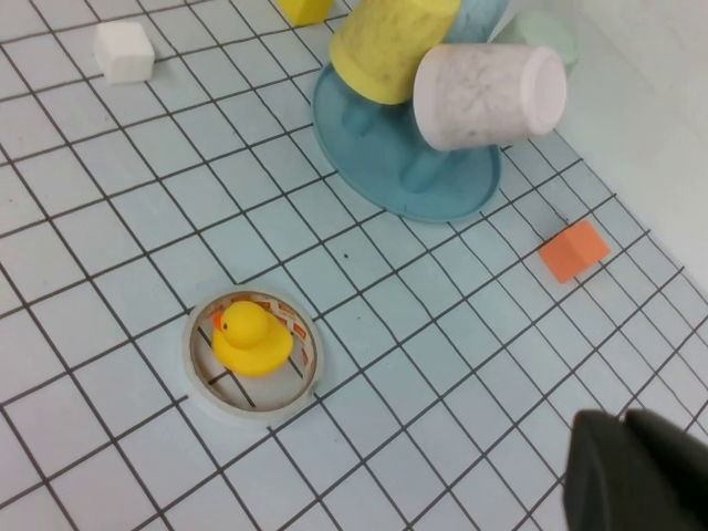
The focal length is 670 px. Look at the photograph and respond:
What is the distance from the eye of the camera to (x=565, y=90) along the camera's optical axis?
46.5 cm

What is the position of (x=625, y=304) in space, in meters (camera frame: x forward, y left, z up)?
(0.617, -0.257, -0.028)

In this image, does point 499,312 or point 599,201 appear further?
point 599,201

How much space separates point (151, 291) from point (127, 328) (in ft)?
0.098

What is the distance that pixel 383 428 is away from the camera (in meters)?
0.458

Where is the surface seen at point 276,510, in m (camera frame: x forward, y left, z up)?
(0.404, 0.041, -0.142)

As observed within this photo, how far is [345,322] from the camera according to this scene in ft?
1.595

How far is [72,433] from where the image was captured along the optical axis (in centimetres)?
37.9

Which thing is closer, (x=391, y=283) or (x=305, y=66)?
(x=391, y=283)

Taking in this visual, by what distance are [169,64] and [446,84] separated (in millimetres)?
221

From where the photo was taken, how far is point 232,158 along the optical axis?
20.27 inches

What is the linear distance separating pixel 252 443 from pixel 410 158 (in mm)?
285

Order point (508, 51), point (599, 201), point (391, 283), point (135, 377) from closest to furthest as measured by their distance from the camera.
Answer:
point (135, 377)
point (508, 51)
point (391, 283)
point (599, 201)

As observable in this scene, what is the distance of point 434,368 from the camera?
0.498m

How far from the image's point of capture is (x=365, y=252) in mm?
524

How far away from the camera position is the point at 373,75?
20.09 inches

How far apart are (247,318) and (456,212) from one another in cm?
24.6

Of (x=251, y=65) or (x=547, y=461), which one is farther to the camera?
(x=251, y=65)

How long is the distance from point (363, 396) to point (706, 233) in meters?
0.403

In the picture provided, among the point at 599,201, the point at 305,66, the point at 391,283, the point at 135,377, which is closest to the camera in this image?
the point at 135,377

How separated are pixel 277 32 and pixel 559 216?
12.29 inches

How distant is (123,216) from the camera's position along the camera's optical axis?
45.5 cm

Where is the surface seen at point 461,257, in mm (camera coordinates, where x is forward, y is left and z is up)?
(564, -98, 14)
